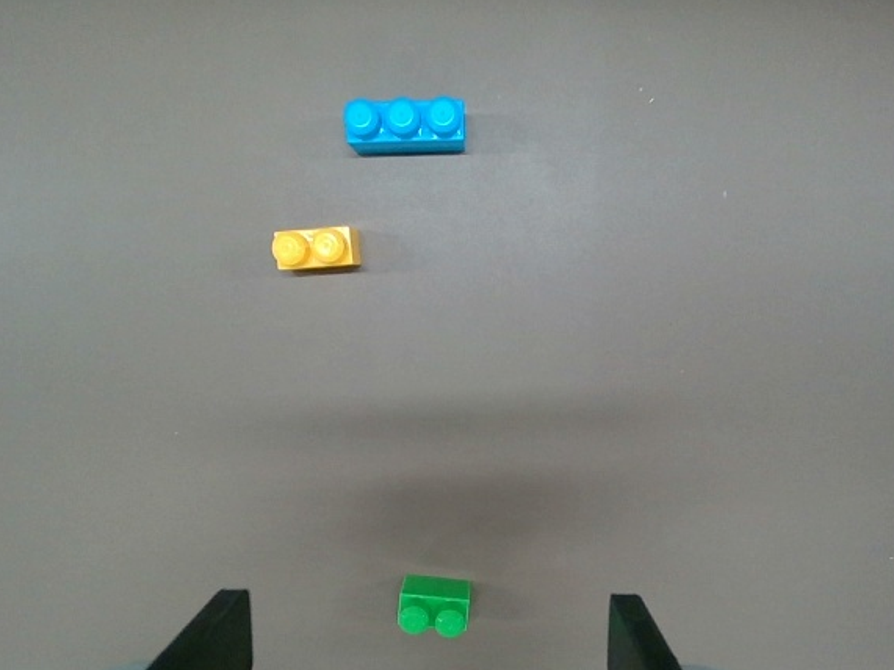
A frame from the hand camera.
Along the image's vertical axis, the yellow block at <304, 248> is displaced from the blue brick at <401, 126> in this direction: down.
Increasing the gripper's distance from the yellow block at <304, 248> requires a lateral move to the right.
From the camera's view, the hand is located, with respect to the blue brick at <401, 126>, on the right.
Horizontally, the green brick at <432, 603> falls on this side of the gripper in the photo: left
